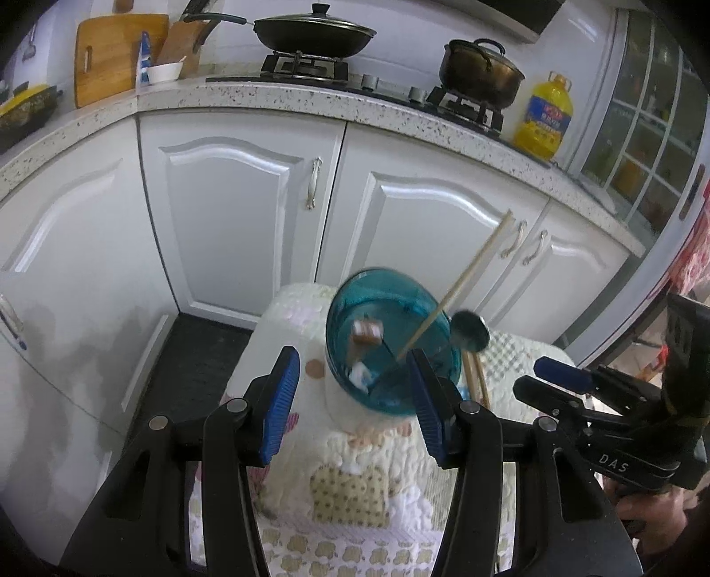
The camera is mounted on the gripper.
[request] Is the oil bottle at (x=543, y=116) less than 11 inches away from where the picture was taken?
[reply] no
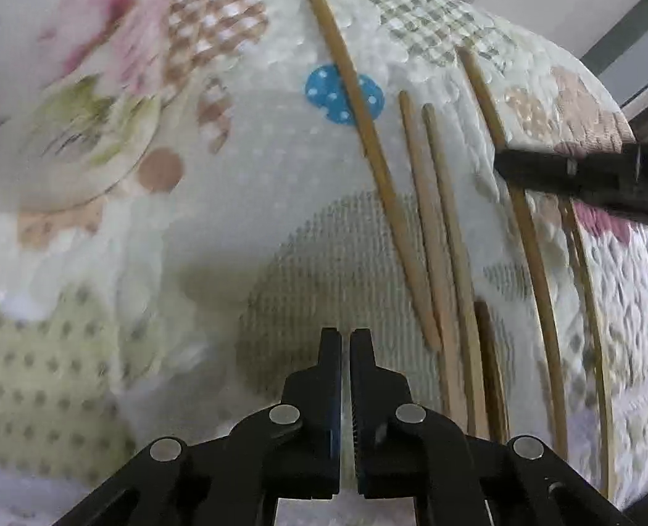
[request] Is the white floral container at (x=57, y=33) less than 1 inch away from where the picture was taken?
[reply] no
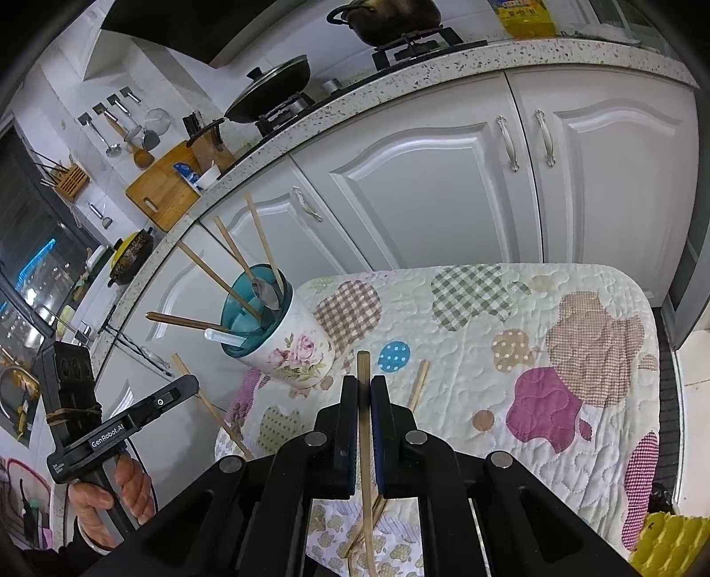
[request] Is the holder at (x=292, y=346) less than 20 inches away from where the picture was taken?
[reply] yes
